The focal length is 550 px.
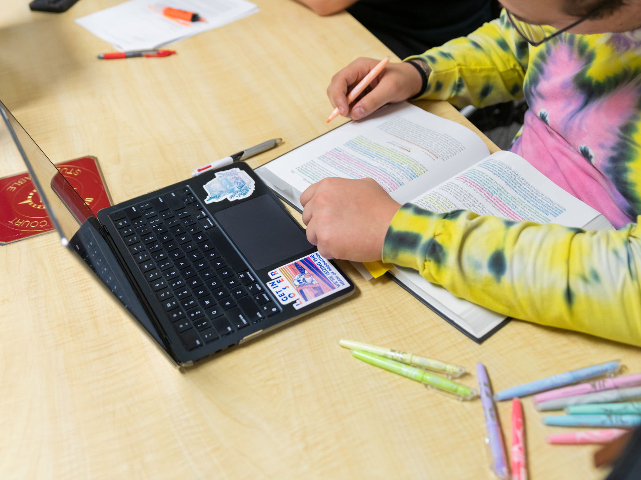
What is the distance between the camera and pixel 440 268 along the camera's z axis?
0.59 m

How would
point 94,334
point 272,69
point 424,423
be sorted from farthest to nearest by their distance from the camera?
point 272,69 → point 94,334 → point 424,423

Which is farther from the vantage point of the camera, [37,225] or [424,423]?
[37,225]

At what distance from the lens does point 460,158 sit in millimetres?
774

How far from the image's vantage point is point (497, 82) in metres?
0.96

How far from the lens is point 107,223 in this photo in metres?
0.71

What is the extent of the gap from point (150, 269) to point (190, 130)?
323mm

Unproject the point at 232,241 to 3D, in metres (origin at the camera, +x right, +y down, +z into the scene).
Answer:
(-0.11, 0.00, 0.68)

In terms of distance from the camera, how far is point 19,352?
0.59 metres

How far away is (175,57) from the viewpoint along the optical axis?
108cm

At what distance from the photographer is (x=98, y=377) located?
564 mm

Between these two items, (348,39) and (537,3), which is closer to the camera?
(537,3)

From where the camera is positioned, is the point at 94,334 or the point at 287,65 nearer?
the point at 94,334

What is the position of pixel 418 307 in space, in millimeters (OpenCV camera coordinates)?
(110, 75, 617)

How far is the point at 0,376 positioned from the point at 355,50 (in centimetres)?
81

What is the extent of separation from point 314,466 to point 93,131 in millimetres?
671

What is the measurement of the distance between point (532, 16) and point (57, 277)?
2.06 feet

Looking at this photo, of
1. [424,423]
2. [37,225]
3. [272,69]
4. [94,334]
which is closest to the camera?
[424,423]

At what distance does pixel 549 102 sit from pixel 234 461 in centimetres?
67

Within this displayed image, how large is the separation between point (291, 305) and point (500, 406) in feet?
0.77

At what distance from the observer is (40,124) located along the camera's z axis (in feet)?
3.01

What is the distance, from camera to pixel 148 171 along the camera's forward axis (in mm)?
818

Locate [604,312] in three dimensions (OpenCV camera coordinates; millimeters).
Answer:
(274, 70, 537)
